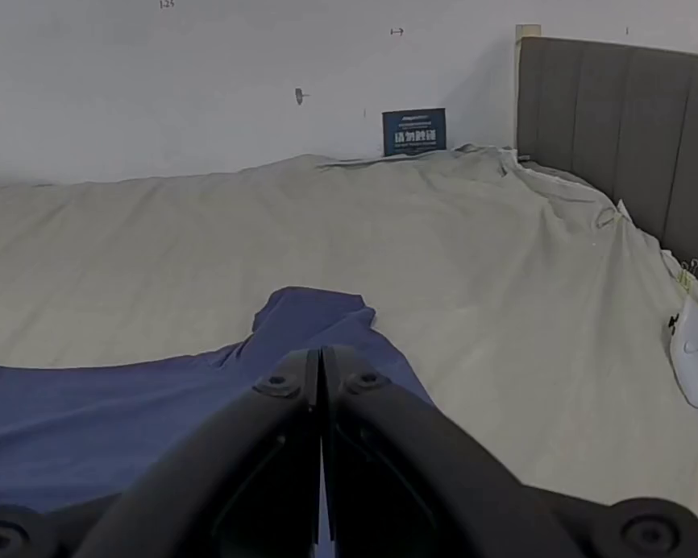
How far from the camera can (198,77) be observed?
3.533 feet

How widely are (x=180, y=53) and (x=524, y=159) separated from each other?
0.92 metres

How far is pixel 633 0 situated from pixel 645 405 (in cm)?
127.2

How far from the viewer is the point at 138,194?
99.9 cm

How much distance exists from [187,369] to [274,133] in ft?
2.77

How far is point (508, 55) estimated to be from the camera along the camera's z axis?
43.51 inches

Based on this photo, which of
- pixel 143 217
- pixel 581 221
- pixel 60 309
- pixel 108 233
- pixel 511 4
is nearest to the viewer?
pixel 60 309

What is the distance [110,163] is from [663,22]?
5.826ft

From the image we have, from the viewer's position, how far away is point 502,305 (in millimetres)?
554

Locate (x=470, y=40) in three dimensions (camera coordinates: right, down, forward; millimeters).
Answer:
(336, -620, 1077)

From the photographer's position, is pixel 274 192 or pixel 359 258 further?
pixel 274 192

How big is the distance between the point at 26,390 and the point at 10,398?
0.070 feet

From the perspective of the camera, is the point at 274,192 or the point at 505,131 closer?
the point at 274,192

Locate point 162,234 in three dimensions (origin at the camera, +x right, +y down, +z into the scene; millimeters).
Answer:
(-341, -70, 796)

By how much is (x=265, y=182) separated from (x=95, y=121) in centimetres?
57.0

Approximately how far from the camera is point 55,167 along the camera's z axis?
3.831 feet

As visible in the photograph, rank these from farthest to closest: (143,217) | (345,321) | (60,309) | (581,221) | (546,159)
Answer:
1. (546,159)
2. (143,217)
3. (581,221)
4. (60,309)
5. (345,321)

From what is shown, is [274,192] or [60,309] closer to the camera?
[60,309]

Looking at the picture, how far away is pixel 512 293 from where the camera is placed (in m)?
0.57

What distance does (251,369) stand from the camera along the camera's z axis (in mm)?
487

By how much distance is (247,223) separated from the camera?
2.696 ft

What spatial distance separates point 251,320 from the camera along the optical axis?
0.57m

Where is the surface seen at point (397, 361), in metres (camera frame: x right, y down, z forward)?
(0.051, 0.090, 0.489)
